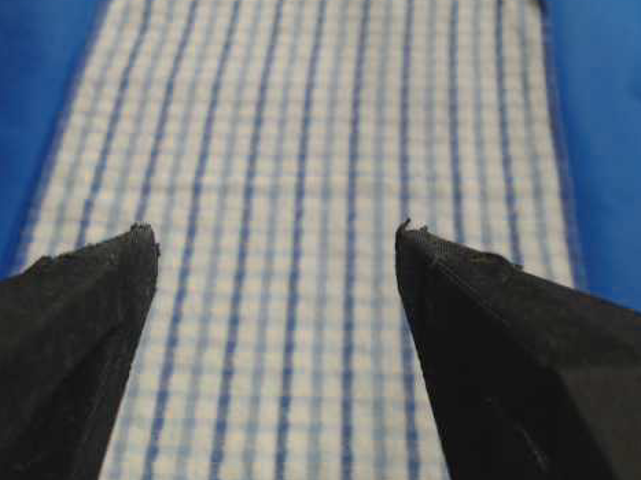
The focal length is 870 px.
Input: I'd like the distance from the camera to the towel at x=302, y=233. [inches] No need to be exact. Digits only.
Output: 17
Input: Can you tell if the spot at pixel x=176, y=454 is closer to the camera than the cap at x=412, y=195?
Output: can't see any cap
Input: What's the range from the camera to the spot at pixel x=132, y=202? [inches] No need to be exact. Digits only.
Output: 17
